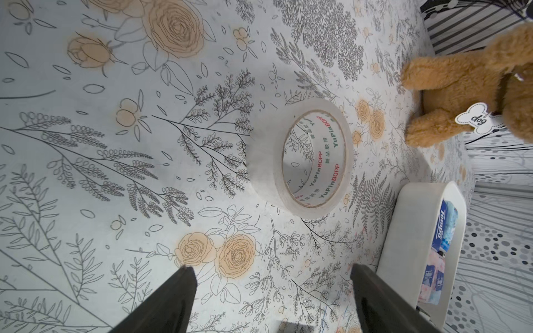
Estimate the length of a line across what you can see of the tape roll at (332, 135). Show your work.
True size: about 10.3 cm
Edges: (250, 175), (352, 148)
Size in the image = sqrt((352 - 250)^2 + (175 - 148)^2) = 106 px
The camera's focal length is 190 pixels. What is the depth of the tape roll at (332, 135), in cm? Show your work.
Distance = focal length * true size / size in the image = 190 * 10.3 / 106 = 18.5 cm
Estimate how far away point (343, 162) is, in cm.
18.7
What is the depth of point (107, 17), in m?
0.117
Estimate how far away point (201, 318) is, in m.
0.163
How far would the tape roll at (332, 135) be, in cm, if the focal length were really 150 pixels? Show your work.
Distance = focal length * true size / size in the image = 150 * 10.3 / 106 = 14.6 cm
